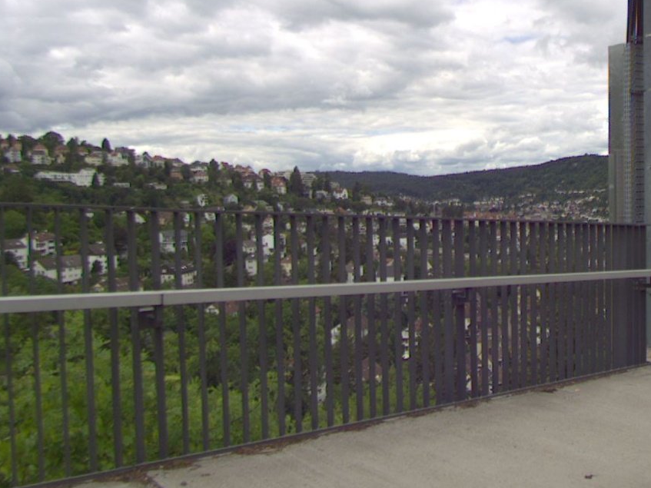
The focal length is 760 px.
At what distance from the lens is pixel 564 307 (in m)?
6.07

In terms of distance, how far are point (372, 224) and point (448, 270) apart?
31.9 inches

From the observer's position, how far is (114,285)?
13.1ft

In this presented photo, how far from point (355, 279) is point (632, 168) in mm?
4157

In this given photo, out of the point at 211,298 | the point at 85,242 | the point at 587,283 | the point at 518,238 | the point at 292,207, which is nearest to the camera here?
the point at 85,242

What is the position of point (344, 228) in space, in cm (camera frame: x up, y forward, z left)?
(9, 475, -13)

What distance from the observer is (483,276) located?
5249mm

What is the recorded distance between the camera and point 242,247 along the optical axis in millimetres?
4361

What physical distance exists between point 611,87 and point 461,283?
3.63 metres

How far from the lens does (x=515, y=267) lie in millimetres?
5636

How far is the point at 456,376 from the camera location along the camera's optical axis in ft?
212

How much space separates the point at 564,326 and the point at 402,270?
72.3 inches

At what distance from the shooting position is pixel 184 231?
412 cm

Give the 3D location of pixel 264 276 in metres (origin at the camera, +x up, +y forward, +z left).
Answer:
(-0.17, 4.39, 0.33)

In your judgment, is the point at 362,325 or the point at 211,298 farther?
the point at 362,325

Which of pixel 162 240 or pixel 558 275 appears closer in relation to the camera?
pixel 162 240

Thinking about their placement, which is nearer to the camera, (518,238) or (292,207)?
(292,207)

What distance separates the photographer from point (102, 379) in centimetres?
1645

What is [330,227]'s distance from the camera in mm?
4655

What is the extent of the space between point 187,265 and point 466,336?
2.26 metres

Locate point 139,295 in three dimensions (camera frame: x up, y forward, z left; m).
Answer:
(-0.24, 3.88, 0.89)

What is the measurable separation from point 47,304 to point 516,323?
344 cm

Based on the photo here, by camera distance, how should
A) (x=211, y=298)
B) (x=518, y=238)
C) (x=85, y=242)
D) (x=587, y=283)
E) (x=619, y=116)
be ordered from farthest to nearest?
(x=619, y=116)
(x=587, y=283)
(x=518, y=238)
(x=211, y=298)
(x=85, y=242)
